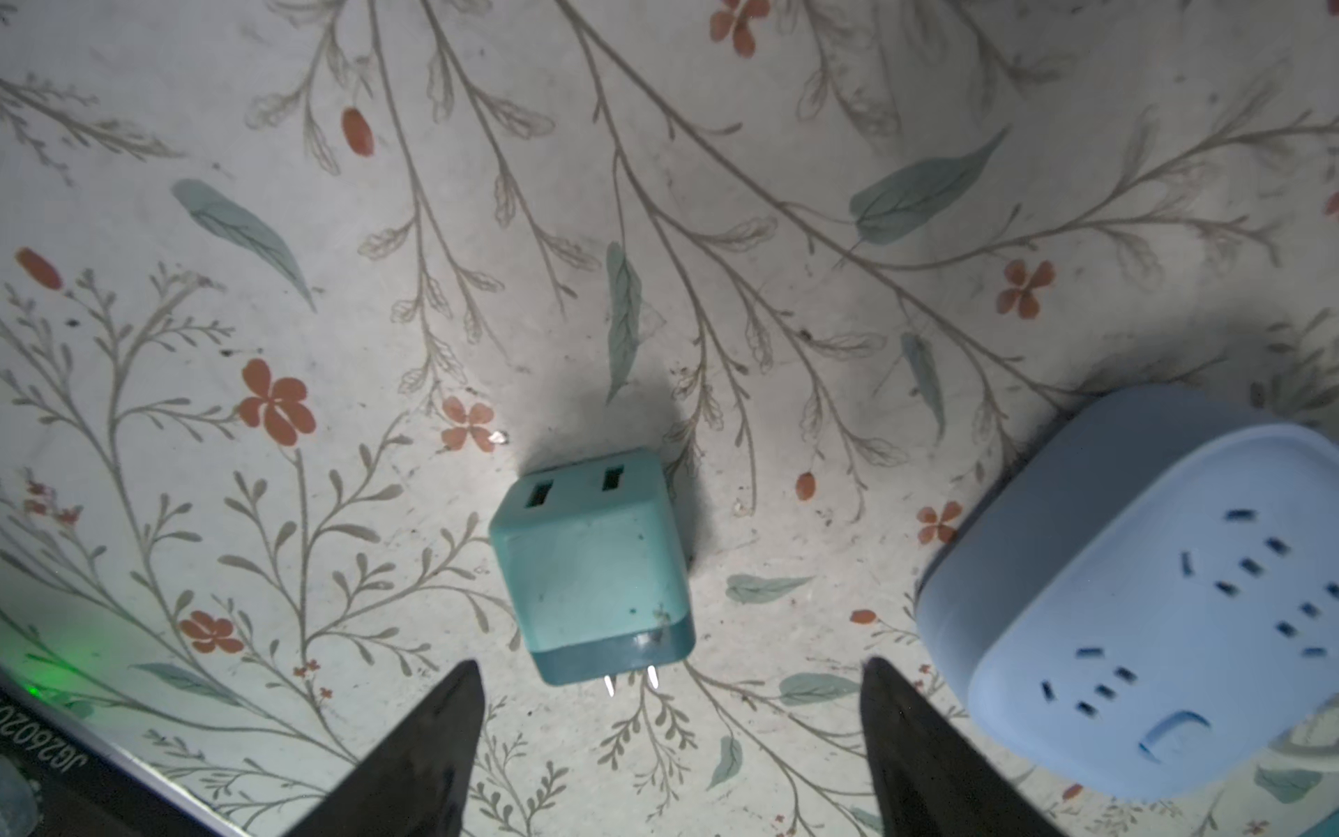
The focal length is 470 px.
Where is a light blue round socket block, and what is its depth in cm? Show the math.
Pixel: (583, 536)
Edges: (508, 591), (681, 548)
Span in the image = sqrt((681 - 508)**2 + (591 - 548)**2) = 178 px
Physical span ~ 4.0 cm
Depth = focal length * physical span / span in the image = 470 * 4.0 / 178 = 10.6 cm
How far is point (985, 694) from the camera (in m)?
0.12
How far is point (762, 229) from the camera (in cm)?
10.6
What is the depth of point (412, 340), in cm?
11.2
